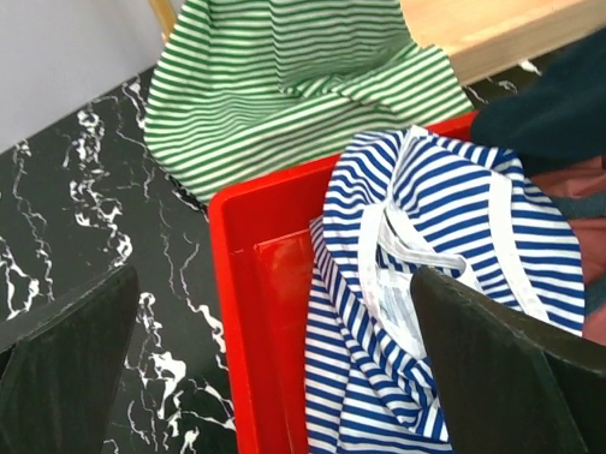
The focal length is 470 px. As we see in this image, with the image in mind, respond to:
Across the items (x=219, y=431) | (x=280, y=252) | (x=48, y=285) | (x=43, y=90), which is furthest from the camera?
(x=43, y=90)

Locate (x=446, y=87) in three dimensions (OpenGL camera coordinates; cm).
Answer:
(14.1, 13.8, -46.2)

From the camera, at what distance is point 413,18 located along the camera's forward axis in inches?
22.92

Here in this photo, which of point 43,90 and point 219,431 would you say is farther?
point 43,90

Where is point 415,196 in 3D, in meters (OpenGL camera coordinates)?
(0.074, 0.020, -0.313)

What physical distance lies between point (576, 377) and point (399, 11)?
385 millimetres

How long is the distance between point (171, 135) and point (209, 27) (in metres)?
0.12

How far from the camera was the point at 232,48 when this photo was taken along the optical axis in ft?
1.62

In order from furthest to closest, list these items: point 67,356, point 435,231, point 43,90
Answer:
point 43,90, point 435,231, point 67,356

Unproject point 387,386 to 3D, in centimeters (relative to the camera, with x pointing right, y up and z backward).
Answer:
(5.6, -10.6, -31.5)

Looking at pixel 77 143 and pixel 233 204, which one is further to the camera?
pixel 77 143

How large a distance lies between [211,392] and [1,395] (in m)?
0.34

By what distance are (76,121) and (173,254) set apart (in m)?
0.28

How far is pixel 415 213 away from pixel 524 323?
0.708 feet

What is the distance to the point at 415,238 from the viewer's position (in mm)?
309

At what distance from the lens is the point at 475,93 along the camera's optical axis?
1.668 ft

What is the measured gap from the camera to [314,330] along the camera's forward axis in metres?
0.36

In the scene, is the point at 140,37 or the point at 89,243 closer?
the point at 89,243

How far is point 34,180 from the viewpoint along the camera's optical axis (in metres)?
0.57

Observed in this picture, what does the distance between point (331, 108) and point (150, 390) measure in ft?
1.02

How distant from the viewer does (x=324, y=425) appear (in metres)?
0.33

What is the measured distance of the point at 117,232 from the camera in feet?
1.65

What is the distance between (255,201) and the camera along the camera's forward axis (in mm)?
406
